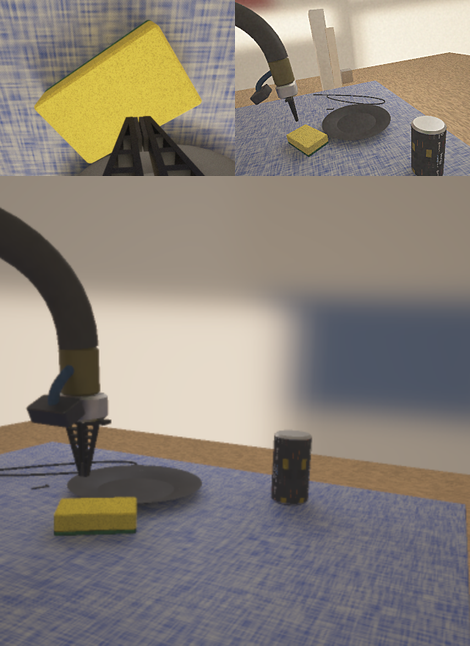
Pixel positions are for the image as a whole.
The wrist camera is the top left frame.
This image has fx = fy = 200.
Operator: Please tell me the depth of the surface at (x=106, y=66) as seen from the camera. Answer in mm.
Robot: 145 mm
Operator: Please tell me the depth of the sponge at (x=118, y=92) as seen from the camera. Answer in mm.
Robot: 153 mm
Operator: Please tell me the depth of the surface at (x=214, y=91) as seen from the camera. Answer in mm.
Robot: 189 mm
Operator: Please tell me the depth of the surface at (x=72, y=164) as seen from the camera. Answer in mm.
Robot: 225 mm
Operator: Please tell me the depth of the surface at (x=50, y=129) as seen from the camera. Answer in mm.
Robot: 205 mm
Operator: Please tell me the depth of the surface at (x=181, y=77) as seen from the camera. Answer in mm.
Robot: 149 mm
